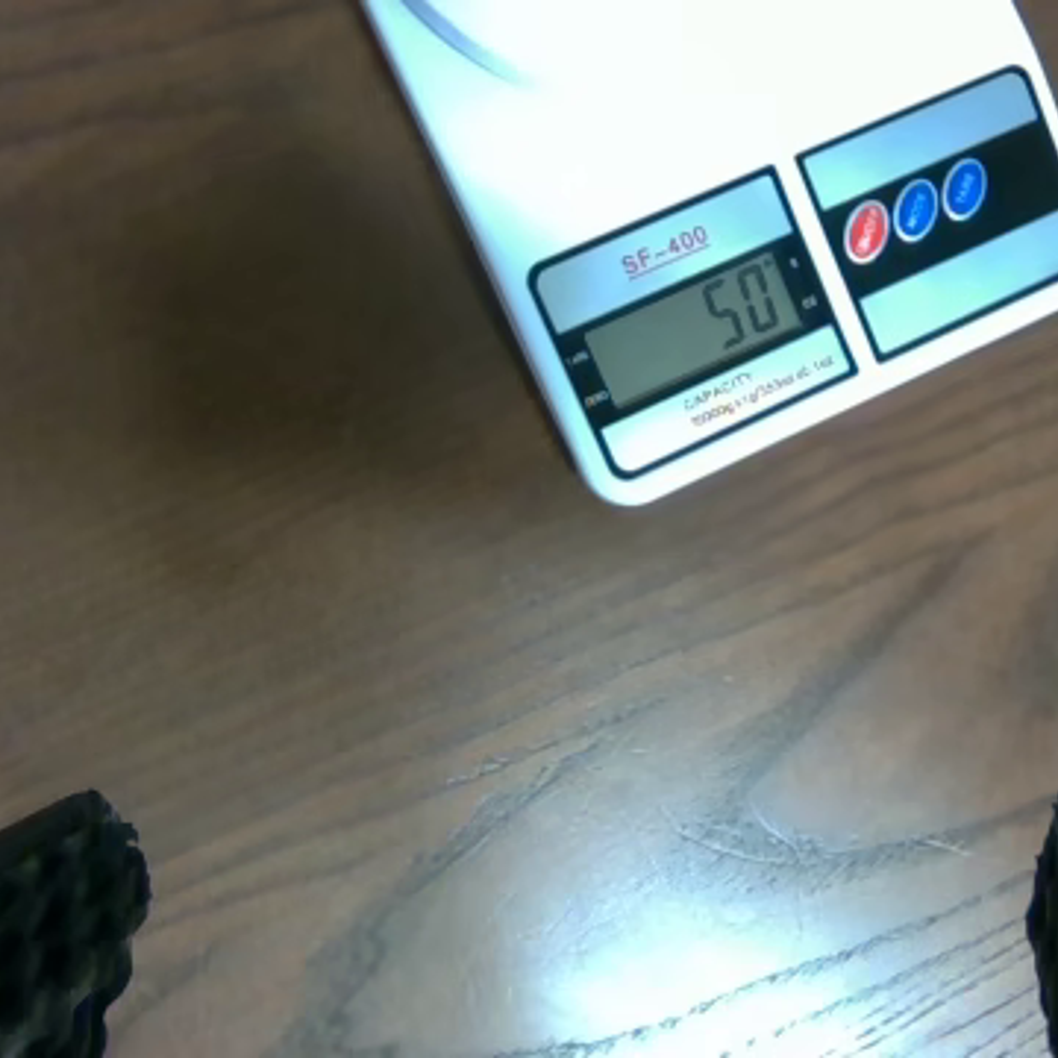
Someone facing the camera is told to glance toward the display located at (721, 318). With 12 o'clock straight ahead, should they glance nearer 3 o'clock or 9 o'clock?
=> 9 o'clock.
If the image were rotated a full 360 degrees, which side would the display be on, left or right?
=> Right.
